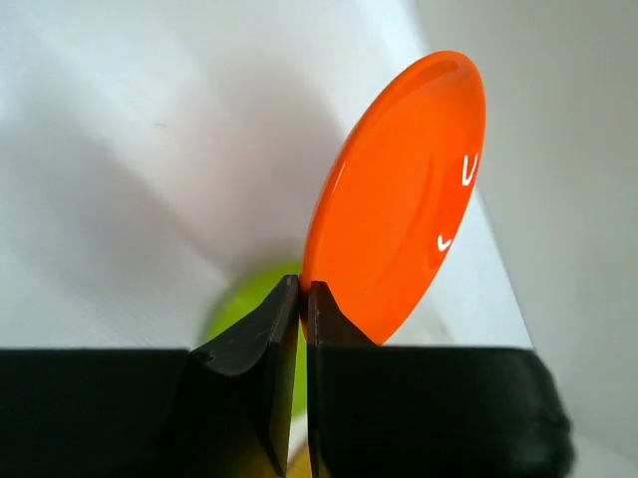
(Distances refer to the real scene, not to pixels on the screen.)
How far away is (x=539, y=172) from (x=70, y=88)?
0.413 metres

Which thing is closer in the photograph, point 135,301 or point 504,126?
point 135,301

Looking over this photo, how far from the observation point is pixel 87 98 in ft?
0.717

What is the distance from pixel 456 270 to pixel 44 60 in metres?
0.444

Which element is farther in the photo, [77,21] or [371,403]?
[77,21]

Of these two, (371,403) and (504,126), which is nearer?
(371,403)

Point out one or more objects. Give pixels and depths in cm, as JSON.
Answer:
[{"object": "held orange plate", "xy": [398, 199], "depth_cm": 19.0}]

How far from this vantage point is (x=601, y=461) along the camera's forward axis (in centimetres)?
82.7

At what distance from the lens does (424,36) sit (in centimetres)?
36.7

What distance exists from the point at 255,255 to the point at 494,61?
0.271 m

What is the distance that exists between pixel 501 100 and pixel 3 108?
1.255 ft

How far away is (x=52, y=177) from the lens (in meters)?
0.216

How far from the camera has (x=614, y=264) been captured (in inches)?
16.95

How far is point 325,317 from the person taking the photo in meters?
0.102

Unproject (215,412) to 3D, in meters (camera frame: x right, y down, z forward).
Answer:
(-0.012, 0.020, 0.045)

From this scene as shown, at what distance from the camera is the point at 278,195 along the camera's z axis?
30.9 cm

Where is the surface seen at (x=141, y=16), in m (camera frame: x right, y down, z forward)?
(-0.104, -0.132, 0.226)

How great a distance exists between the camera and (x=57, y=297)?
9.08 inches
